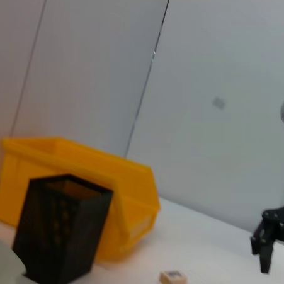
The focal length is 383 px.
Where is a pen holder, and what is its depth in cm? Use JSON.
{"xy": [62, 237], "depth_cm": 43.3}
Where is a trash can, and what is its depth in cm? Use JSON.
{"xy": [84, 183], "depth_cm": 50.8}
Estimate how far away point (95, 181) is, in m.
0.52
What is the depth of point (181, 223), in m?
0.82
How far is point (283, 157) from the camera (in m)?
0.91
